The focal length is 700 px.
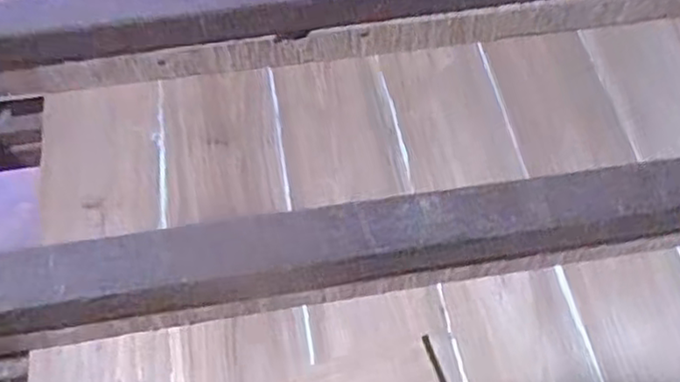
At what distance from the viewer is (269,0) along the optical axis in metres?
0.858

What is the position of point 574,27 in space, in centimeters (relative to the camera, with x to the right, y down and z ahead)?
(30.2, -20.9, 88.7)

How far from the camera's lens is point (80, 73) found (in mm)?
844

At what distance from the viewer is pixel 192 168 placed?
90.9 centimetres

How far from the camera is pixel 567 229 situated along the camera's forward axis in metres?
0.633

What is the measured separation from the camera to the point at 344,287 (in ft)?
2.220

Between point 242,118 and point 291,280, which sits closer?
point 291,280

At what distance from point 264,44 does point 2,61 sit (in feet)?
0.921

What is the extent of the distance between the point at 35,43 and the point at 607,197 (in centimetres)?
62.1

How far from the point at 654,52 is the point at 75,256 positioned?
729 millimetres

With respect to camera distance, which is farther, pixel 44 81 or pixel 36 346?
pixel 44 81

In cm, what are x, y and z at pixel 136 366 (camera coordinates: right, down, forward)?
(-18.7, 16.4, 66.6)

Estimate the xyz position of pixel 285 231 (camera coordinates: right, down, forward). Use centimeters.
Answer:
(-4.7, 3.7, 63.8)

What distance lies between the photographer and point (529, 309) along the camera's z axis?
0.664 metres

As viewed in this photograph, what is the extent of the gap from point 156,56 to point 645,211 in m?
0.576

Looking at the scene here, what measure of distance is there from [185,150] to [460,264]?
39.5 centimetres

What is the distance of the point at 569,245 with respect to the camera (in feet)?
2.171

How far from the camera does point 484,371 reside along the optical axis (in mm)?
652

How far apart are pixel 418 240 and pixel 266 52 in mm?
359

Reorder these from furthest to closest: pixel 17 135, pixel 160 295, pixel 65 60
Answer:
pixel 17 135, pixel 65 60, pixel 160 295

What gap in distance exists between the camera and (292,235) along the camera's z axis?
2.087ft

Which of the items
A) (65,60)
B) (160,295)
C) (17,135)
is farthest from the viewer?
(17,135)

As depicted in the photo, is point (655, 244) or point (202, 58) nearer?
point (655, 244)
